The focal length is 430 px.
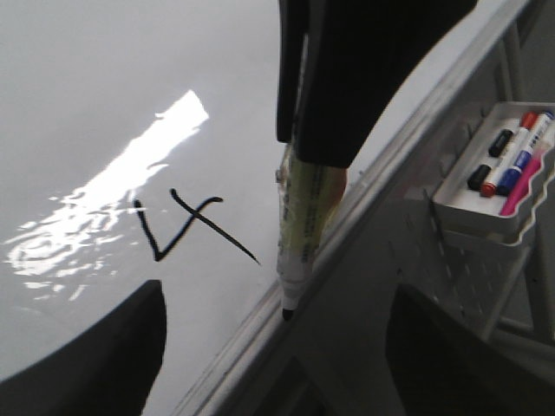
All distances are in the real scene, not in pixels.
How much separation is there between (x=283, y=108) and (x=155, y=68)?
19.3 cm

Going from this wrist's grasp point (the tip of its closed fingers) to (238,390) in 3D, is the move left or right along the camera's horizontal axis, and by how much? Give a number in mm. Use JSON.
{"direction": "left", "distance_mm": 21}

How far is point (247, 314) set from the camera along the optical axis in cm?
25.4

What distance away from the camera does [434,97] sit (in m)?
0.361

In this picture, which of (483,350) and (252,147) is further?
(252,147)

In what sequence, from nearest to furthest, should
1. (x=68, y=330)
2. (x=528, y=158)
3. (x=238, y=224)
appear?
(x=68, y=330), (x=238, y=224), (x=528, y=158)

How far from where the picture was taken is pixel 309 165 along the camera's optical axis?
155 millimetres

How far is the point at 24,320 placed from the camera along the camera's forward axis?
9.08 inches

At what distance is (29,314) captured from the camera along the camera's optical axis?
0.232m

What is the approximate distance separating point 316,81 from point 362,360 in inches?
14.01

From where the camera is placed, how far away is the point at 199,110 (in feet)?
1.022

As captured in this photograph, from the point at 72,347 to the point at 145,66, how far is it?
0.278 meters

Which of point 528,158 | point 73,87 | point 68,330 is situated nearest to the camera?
point 68,330

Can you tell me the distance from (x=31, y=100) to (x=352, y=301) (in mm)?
299

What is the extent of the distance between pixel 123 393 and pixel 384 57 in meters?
0.114

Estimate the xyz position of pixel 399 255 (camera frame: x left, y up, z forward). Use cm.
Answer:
(-12.5, -6.6, 44.2)

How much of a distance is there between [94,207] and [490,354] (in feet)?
0.788

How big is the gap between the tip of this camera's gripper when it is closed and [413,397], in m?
0.039

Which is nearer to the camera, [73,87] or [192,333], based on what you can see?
[192,333]

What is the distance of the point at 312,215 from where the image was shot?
0.167 metres

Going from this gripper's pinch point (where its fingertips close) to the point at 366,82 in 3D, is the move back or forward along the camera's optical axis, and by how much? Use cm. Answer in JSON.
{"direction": "forward", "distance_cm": 2.0}

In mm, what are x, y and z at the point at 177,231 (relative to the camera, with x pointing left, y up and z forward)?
(63, -26, 268)

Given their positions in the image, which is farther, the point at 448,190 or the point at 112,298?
the point at 448,190

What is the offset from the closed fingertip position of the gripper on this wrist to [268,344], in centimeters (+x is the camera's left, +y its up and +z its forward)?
(0.5, -5.5, 12.9)

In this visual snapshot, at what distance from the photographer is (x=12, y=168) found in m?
0.267

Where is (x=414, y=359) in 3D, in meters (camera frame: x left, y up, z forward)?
(-0.031, -0.038, 0.098)

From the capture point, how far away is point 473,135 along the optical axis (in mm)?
534
